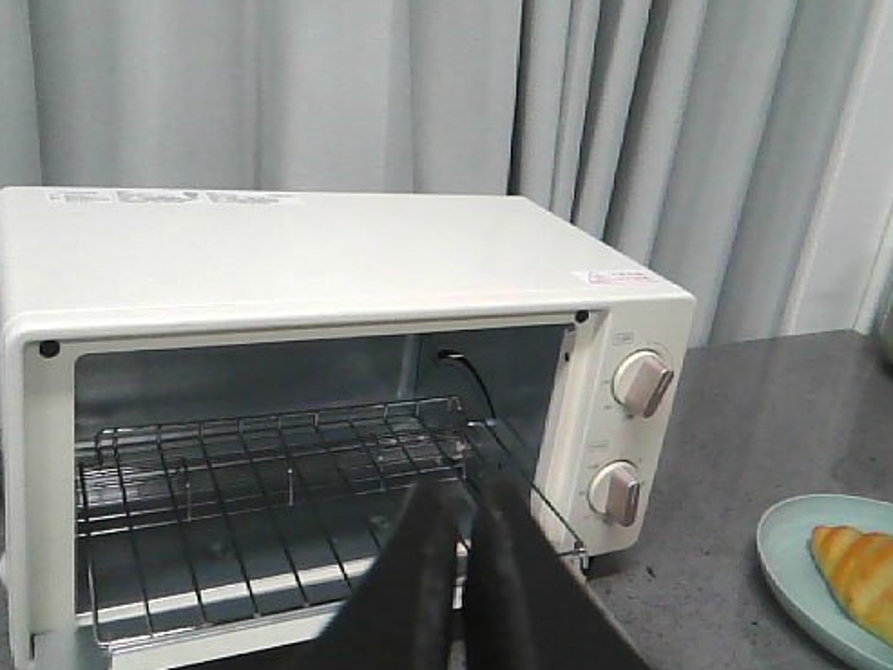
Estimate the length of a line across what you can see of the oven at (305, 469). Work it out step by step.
Actual span ≈ 35.5 cm
Edge pixels: (4, 475), (656, 464)
Apparent span = √((656 − 4)² + (475 − 464)²) = 652 px
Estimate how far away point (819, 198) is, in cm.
102.7
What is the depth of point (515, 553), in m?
0.09
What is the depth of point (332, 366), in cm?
64.8
